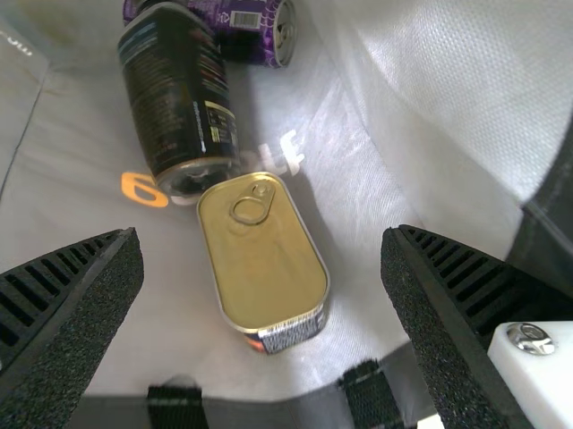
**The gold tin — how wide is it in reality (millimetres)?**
Just about 58 millimetres.

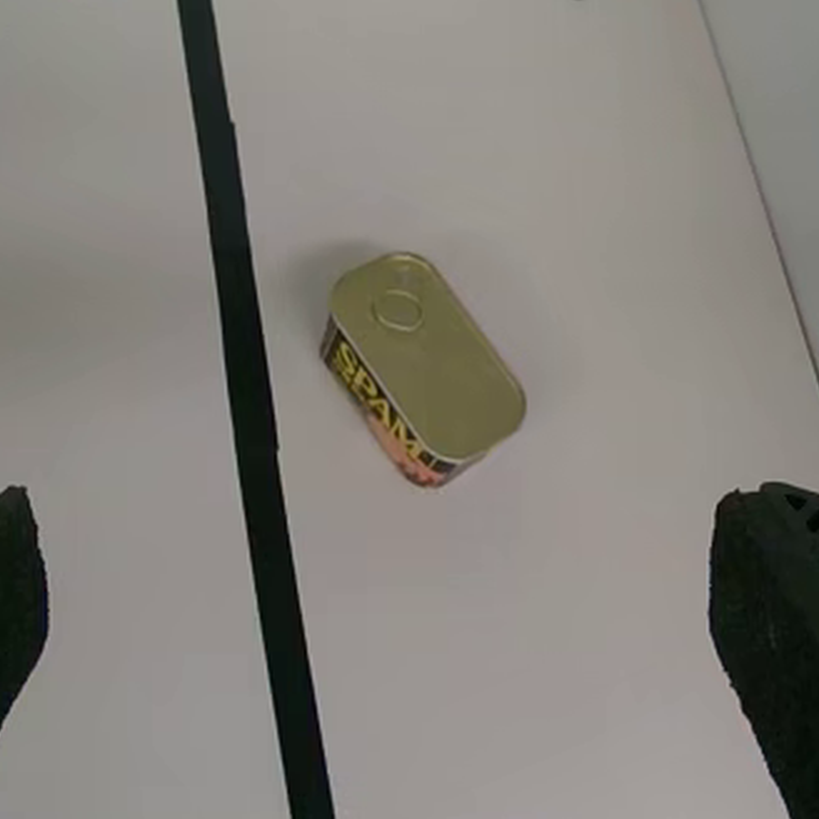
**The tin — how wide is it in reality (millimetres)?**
Just about 64 millimetres.

